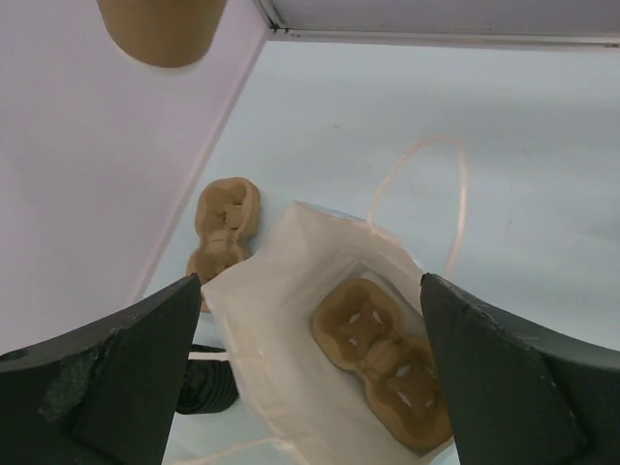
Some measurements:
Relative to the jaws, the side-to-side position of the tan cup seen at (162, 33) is 3 in to the left.
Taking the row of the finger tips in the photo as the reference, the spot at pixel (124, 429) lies below it.
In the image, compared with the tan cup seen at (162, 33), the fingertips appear lower.
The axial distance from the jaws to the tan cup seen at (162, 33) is 5 in.
